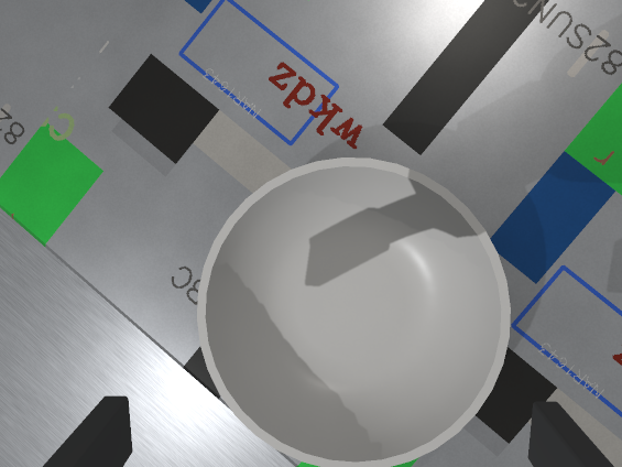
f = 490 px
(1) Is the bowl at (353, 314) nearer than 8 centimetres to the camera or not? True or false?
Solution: False
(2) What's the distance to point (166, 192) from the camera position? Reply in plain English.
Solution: About 19.8 centimetres.
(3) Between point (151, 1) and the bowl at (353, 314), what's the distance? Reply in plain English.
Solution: Around 14.8 centimetres.
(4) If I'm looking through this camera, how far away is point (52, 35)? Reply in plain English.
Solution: The camera is 20.4 centimetres from point (52, 35).
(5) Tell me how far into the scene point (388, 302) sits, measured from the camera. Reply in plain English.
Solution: 18.5 centimetres from the camera.
